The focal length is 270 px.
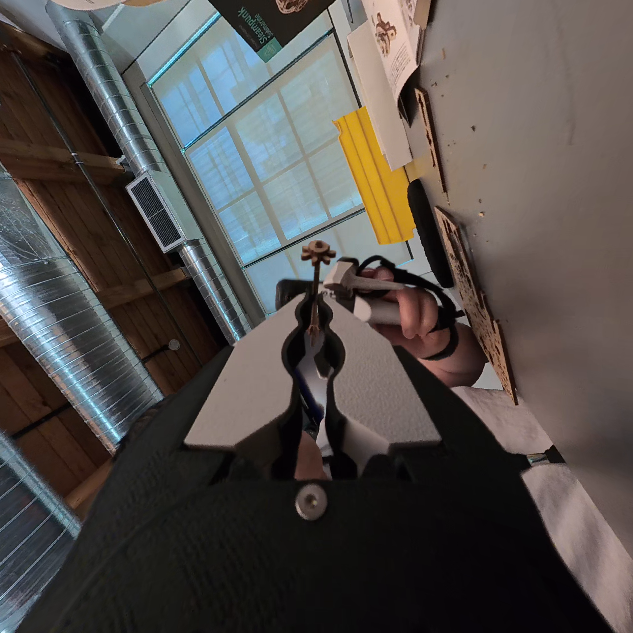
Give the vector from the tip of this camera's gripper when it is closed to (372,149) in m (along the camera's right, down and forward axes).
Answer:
(0.119, -0.339, 0.406)

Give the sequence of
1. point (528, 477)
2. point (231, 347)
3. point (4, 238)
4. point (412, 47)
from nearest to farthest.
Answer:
point (231, 347) < point (412, 47) < point (528, 477) < point (4, 238)

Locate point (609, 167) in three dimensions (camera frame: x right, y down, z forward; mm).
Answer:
(73, -37, 66)

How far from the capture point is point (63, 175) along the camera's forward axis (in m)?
2.44

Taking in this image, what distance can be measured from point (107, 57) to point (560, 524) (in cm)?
395.0

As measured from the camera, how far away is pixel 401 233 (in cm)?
59.9

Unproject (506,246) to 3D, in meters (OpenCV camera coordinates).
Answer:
(0.108, -0.039, 0.150)

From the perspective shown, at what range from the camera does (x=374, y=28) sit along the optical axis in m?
0.22

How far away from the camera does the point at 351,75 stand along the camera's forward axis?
2.48 metres

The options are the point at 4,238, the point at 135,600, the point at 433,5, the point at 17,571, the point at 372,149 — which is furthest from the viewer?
the point at 4,238

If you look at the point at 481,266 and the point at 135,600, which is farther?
the point at 481,266

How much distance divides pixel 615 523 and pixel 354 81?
3.31m

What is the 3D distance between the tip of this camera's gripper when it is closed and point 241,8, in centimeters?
46.8

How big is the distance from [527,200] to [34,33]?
433.2cm

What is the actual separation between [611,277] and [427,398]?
6.6cm

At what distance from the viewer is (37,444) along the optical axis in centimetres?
185.4

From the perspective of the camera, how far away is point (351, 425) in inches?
2.69

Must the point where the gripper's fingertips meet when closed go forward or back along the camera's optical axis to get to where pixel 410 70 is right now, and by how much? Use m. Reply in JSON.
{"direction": "forward", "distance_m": 0.049}

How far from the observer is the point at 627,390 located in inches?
3.52

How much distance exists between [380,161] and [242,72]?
321.6cm

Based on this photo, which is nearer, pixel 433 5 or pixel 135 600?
pixel 135 600

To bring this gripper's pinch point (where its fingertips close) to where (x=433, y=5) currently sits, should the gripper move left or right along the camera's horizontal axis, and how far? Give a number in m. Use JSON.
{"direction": "right", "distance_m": 0.062}

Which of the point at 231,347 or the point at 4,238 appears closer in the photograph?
the point at 231,347

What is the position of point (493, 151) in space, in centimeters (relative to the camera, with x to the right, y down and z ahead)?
(8.3, -7.8, 12.5)

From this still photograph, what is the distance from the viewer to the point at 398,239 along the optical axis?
1.982ft

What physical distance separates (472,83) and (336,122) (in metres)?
0.53

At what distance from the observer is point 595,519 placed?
0.21 meters
